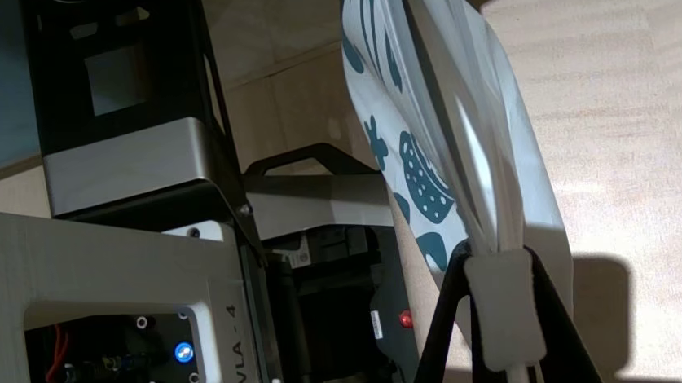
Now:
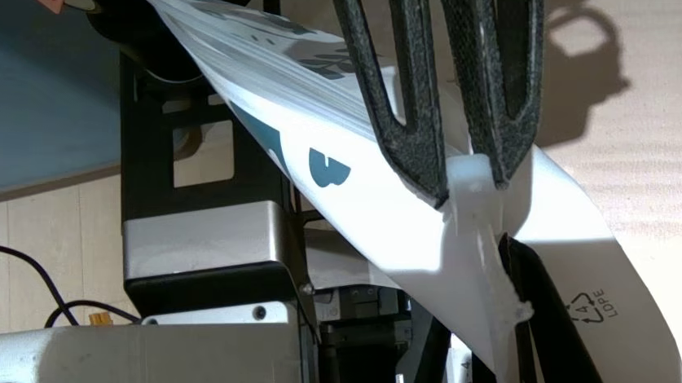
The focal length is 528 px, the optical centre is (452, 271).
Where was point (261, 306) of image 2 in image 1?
[194, 228]
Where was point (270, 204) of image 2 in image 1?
[192, 120]
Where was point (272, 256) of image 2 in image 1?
[200, 174]
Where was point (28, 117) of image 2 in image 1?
out of view
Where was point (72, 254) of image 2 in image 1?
hidden
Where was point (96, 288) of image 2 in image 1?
hidden
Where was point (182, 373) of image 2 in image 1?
[82, 272]
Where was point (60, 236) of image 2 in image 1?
hidden
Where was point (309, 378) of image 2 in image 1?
[255, 298]
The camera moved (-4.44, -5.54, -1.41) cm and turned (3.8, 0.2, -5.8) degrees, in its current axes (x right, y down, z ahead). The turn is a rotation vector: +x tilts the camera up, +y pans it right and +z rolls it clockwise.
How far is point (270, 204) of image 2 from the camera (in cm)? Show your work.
In image 1: (192, 120)
Lens distortion: small
Without the rotation = (192, 120) rotated by (-3.8, -0.2, 5.8) degrees = (209, 132)
Shift in y = 132 - 204 = -72 px
Pixels from centre = 132 - 271 = -139 px
Depth = (focal length * move down - pixels from centre * move ahead) / shift = (528 * (-5.54) - (-139) * (-1.41)) / (-72) = (-2925.12 - 195.99) / (-72) = -3121.11 / (-72) = 43.3 cm
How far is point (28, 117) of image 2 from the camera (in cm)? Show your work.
In image 1: out of view, so can't triangulate
Estimated depth ≈ 93.5 cm
